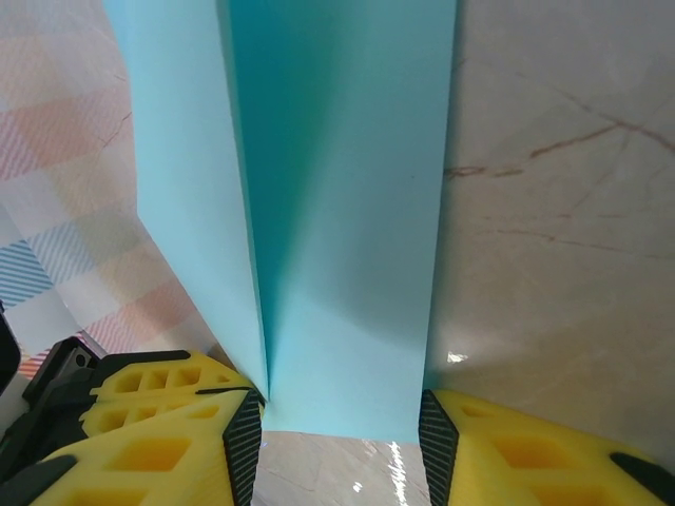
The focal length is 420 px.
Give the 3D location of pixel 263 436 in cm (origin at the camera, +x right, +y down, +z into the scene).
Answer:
(-3.5, 9.2, 20.9)

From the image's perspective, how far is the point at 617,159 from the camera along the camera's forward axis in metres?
0.047

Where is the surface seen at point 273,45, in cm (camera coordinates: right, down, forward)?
(-1.0, -3.6, 7.0)

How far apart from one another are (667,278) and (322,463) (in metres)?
0.150

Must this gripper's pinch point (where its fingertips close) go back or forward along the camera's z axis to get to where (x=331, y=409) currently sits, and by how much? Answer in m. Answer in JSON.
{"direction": "forward", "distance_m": 0.032}

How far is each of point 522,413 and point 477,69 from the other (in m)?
0.059

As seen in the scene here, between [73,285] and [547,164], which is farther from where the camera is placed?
[73,285]

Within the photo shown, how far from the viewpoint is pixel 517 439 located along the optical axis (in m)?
0.068

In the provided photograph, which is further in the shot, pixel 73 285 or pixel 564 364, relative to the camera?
pixel 73 285

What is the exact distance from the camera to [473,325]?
7.5cm

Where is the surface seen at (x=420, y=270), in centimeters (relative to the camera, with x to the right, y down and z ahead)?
(1.6, 0.3, 7.6)

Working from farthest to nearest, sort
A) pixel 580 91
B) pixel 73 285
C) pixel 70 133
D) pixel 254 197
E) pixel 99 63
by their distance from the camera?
pixel 73 285 → pixel 70 133 → pixel 99 63 → pixel 254 197 → pixel 580 91

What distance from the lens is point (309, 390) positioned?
12.7 centimetres

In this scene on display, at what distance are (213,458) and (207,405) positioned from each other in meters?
0.019

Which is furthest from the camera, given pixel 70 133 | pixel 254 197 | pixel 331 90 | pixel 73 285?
pixel 73 285

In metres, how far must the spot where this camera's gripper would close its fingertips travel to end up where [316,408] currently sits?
0.041

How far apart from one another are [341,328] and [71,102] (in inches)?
5.87

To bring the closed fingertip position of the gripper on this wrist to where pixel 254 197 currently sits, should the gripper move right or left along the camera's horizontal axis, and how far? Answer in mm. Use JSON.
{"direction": "left", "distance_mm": 19}

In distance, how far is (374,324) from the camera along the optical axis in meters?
0.092

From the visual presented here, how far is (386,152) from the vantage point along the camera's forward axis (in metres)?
0.068

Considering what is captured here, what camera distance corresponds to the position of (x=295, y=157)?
0.265ft

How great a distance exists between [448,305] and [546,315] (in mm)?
17

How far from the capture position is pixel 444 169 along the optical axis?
0.063 metres

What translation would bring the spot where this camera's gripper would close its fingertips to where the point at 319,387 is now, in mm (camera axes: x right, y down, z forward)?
(-5, 4, 29)

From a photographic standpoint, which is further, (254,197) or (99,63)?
(99,63)

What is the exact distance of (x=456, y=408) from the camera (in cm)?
7.7
